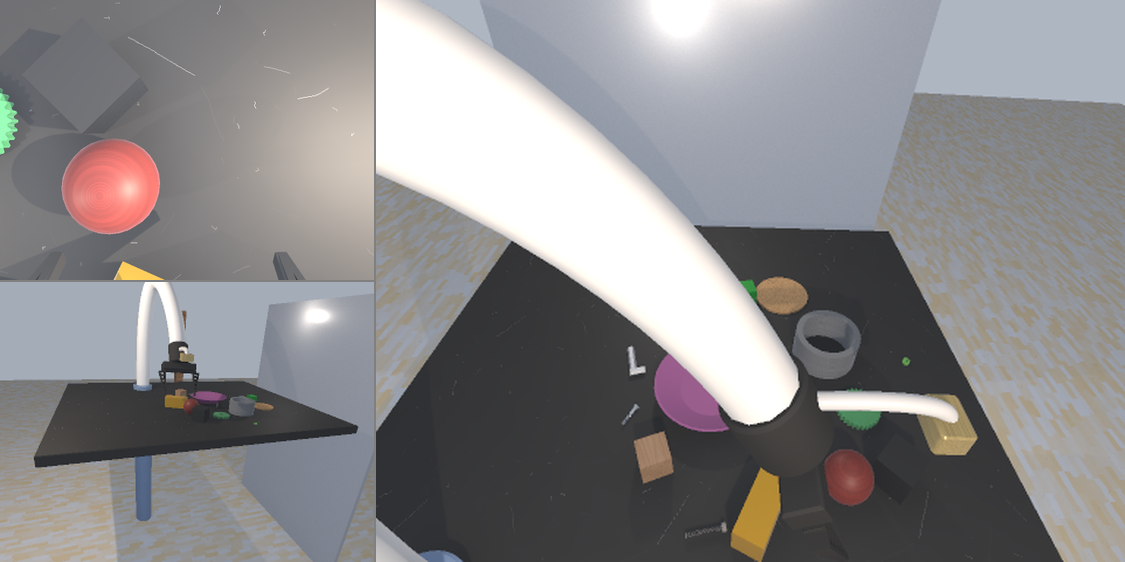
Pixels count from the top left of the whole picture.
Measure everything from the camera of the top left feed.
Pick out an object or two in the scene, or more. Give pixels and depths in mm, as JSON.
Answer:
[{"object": "ball", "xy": [110, 186], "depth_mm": 130}]

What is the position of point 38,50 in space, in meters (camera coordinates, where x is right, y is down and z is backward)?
(-0.104, -0.063, -0.181)

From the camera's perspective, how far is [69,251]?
0.609 ft

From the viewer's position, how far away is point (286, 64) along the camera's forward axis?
0.189 meters

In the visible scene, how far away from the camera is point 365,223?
0.641 feet

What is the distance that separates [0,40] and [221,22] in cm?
15.5

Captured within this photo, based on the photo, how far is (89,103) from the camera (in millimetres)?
140

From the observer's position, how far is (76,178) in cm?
13.3

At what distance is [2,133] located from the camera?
17.4 cm

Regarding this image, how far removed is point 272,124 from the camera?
0.190 m

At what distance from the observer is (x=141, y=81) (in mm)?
150

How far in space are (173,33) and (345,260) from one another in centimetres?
21.4

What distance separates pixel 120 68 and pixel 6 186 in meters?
0.124

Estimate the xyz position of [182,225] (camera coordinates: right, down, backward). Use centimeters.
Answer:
(-0.3, 6.3, -18.9)

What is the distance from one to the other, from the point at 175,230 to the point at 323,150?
0.125m
